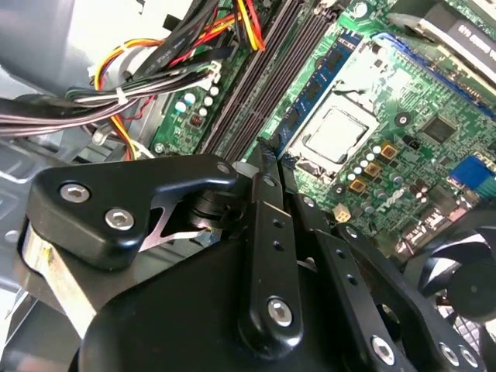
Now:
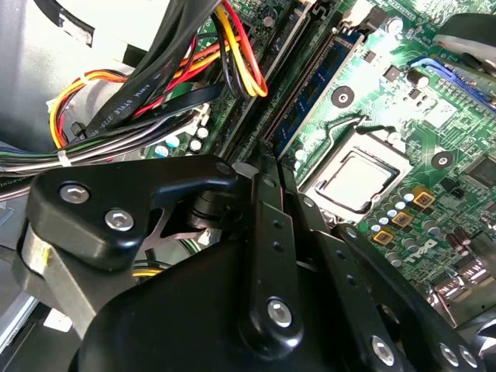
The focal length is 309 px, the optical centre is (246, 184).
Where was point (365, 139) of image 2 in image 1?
[341, 99]
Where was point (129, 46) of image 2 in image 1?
[168, 15]
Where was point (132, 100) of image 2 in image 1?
[171, 51]
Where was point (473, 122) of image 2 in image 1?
[424, 88]
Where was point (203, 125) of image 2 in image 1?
[215, 83]
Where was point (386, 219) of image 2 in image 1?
[359, 169]
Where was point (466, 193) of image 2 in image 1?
[421, 146]
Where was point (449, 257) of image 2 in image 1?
[413, 207]
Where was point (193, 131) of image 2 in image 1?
[208, 87]
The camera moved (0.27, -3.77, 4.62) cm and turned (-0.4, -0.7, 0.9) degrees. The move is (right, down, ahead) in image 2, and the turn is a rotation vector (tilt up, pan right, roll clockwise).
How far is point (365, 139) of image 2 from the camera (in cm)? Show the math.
Same point in image 1: (341, 99)
Lens distortion: small
Corrected for the turn = (341, 99) rotated by (0.4, 0.7, -0.9) degrees = (344, 95)
Disparity in y = 95 - 139 = -44 px
Pixels from centre = 95 - 184 = -89 px
Depth = (focal length * move down - pixels from centre * move ahead) / disparity = (309 * (-3.77) - (-89) * 4.62) / (-44) = (-1164.93 - (-411.18)) / (-44) = -753.75 / (-44) = 17.1 cm
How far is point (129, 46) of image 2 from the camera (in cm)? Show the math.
Same point in image 1: (168, 15)
Lens distortion: small
Corrected for the turn = (168, 15) rotated by (0.4, 0.7, -0.9) degrees = (169, 14)
Disparity in x = 169 - 129 = 40 px
Pixels from centre = 169 - 246 = -77 px
Depth = (focal length * move right - pixels from centre * move ahead) / disparity = (309 * 0.27 - (-77) * 4.62) / 40 = (83.43 - (-355.74)) / 40 = 439.17 / 40 = 11.0 cm
